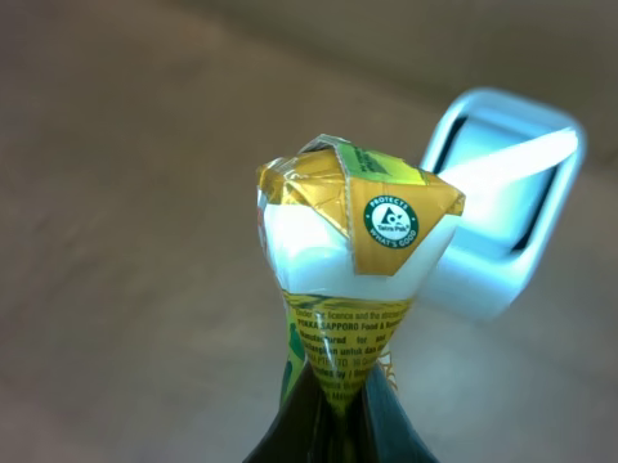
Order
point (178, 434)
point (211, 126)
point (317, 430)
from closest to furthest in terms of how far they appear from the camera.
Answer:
point (317, 430) < point (178, 434) < point (211, 126)

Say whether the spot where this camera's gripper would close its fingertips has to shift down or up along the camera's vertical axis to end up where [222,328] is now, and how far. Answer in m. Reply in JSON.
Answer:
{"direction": "down", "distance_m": 0.039}

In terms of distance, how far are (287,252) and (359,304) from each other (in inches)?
0.65

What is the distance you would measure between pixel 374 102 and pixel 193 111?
0.552 ft

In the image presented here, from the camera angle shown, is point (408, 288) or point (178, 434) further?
point (178, 434)

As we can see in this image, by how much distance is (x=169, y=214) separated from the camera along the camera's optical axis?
14.31 inches

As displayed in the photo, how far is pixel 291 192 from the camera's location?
0.079 m

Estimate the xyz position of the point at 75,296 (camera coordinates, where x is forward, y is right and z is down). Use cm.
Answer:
(34.7, -18.5, 5.2)

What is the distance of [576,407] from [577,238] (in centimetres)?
12.6

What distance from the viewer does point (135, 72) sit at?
424 mm

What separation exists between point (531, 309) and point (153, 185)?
1.066ft

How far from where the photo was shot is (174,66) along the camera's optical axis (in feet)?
1.383

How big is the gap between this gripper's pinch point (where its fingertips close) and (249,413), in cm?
23.0

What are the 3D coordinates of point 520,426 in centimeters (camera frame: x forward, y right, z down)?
(27.3, 14.5, 13.3)

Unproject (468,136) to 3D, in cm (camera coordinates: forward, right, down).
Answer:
(25.7, 10.1, -6.0)

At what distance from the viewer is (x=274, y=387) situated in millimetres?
303

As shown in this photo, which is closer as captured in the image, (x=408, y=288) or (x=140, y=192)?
(x=408, y=288)

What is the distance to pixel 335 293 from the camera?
0.077 meters

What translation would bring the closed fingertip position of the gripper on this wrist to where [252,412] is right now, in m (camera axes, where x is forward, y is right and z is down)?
(0.205, -0.046, 0.094)

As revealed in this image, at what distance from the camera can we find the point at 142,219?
365 mm

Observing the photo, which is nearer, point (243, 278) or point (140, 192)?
point (243, 278)

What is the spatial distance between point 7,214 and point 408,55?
14.53 inches

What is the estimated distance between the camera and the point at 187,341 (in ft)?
1.059

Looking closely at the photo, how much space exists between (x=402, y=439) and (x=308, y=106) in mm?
358

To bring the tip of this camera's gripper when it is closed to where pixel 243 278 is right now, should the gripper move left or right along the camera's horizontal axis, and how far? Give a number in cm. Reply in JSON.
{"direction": "left", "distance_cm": 5.8}

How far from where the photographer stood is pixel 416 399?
0.945 ft

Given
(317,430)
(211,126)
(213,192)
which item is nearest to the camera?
(317,430)
